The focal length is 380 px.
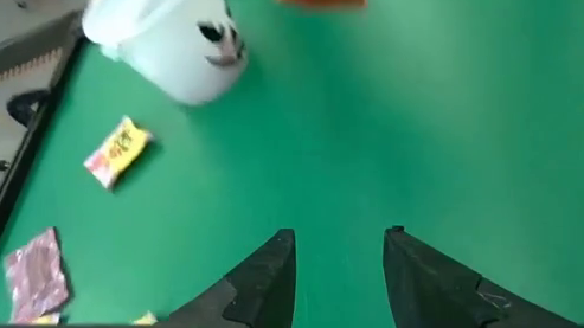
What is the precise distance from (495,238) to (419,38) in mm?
206

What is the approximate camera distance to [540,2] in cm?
33.0

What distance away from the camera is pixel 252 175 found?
359mm

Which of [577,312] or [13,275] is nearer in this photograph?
[577,312]

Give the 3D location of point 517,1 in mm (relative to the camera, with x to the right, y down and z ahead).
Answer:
(203, -146, 340)

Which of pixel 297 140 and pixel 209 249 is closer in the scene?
pixel 209 249

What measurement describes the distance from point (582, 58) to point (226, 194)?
31.2cm

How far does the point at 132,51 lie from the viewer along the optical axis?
37.6 centimetres

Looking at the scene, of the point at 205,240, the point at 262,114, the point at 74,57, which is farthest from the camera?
the point at 74,57

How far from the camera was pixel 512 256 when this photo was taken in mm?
235

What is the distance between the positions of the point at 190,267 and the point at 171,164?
12.7 centimetres

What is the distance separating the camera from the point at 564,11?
0.315 m

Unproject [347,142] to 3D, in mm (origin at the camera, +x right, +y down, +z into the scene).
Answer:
(49, -18, 334)

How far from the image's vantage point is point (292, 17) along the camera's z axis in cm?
46.3

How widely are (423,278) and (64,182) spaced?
1.653 feet

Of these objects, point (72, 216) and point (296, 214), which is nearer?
point (296, 214)

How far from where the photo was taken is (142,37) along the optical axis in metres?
0.362

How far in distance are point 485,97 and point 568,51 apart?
0.072 metres

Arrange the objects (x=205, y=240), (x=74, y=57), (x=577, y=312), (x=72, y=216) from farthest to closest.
(x=74, y=57) > (x=72, y=216) > (x=205, y=240) > (x=577, y=312)

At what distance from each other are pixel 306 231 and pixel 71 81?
502 millimetres

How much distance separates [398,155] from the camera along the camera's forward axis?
307 mm

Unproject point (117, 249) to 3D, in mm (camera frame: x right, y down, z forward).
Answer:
(-171, 84, 379)

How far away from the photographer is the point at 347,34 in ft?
1.336
